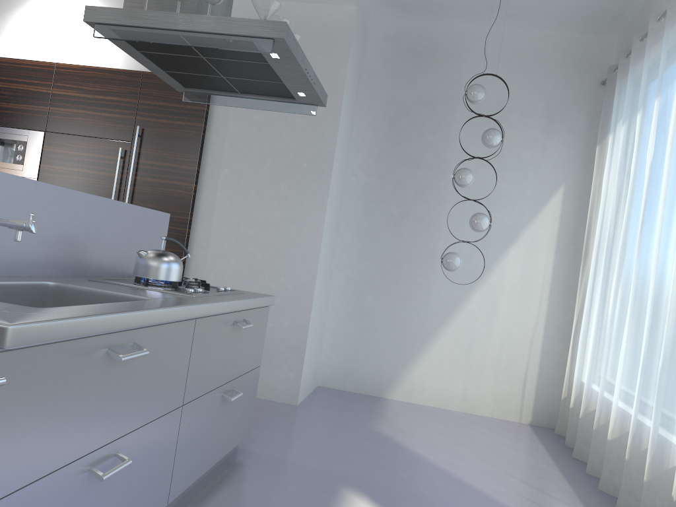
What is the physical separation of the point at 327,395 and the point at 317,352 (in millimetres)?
377

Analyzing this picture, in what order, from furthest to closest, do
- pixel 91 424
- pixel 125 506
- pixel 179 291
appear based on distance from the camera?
1. pixel 179 291
2. pixel 125 506
3. pixel 91 424

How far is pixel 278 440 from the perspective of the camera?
366 centimetres

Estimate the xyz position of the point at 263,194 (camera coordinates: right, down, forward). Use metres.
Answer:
(-0.60, -0.48, 4.72)

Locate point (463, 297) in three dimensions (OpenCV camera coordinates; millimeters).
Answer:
(1130, 397, 5288)

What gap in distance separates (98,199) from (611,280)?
3371 millimetres

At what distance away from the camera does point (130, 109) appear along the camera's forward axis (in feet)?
16.0

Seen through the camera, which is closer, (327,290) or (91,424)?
(91,424)

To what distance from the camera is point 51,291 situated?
2348 mm

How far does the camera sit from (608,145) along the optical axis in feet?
15.0

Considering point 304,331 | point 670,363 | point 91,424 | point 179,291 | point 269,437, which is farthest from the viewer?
point 304,331

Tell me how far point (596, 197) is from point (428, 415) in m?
2.28

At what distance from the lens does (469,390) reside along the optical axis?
5243 millimetres

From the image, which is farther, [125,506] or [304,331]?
[304,331]

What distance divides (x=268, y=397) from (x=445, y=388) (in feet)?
5.43

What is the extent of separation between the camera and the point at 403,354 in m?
5.35

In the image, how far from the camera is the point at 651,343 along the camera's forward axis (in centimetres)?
320

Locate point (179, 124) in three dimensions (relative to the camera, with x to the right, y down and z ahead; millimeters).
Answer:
(-1301, -1058, 4797)

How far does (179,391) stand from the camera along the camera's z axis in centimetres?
229

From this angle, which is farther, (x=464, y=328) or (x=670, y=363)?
(x=464, y=328)

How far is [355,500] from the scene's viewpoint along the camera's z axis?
9.53 feet

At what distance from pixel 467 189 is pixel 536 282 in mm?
1033

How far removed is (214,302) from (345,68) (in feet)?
9.25
